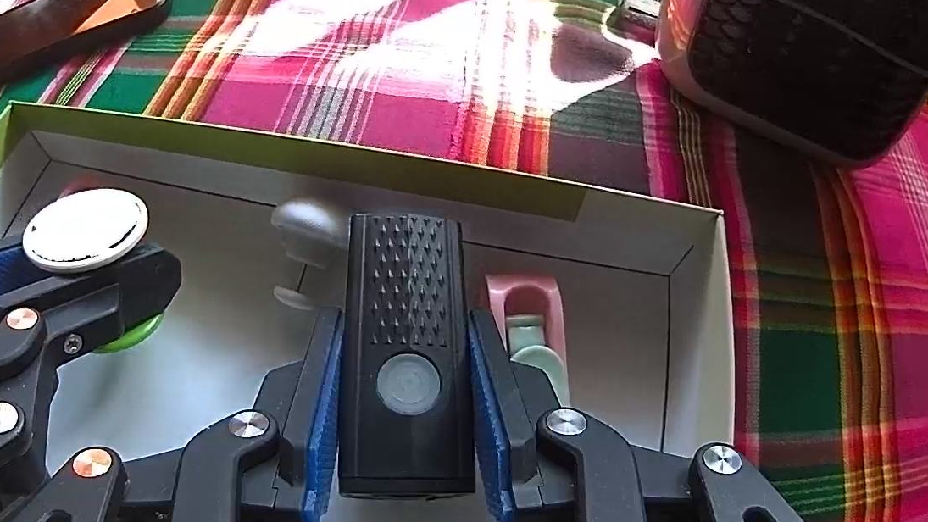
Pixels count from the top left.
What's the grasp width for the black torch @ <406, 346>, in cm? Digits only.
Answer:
2.6
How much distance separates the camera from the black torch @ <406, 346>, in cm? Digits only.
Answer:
10.4
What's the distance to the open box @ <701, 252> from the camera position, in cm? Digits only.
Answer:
11.9
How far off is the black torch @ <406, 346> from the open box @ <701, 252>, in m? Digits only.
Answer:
0.079
